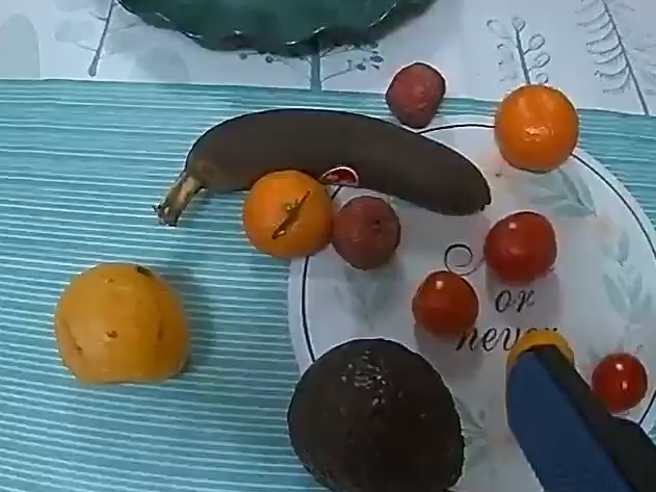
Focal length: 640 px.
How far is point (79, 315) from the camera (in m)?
0.234
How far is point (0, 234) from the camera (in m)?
0.304
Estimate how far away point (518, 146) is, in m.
0.295
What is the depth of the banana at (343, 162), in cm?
29.8
